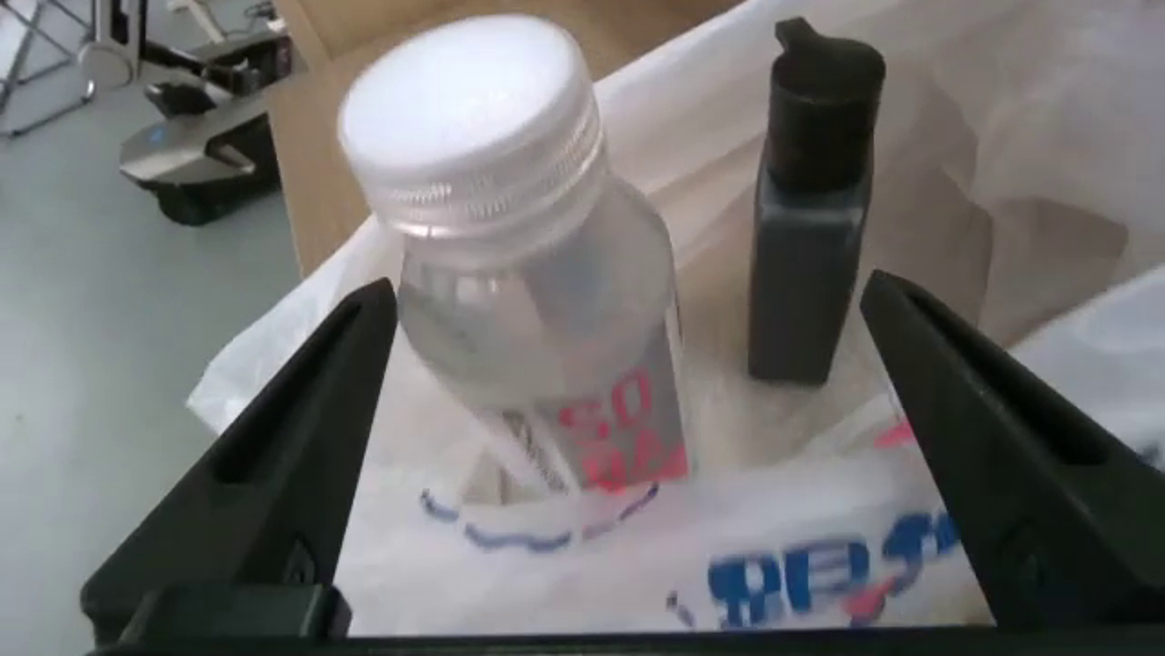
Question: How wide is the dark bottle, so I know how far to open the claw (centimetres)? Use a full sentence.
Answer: The dark bottle is roughly 3.4 cm across.

